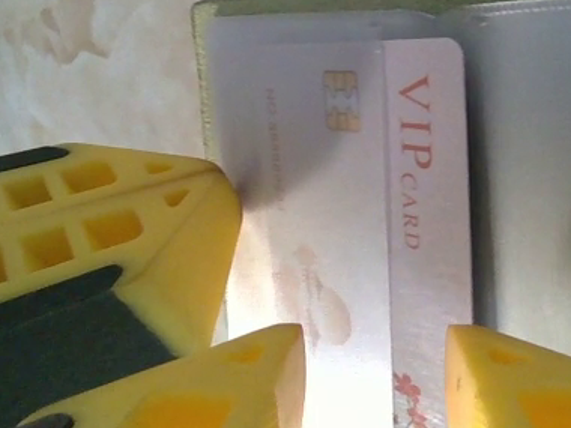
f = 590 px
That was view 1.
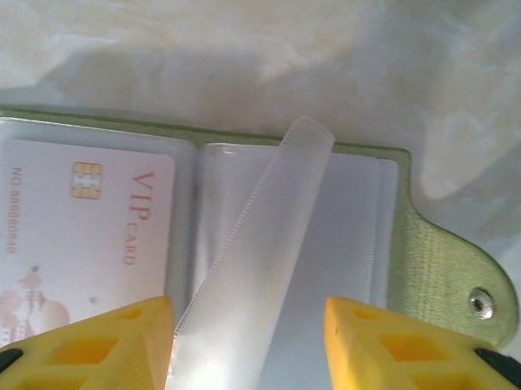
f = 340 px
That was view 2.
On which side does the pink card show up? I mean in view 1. right
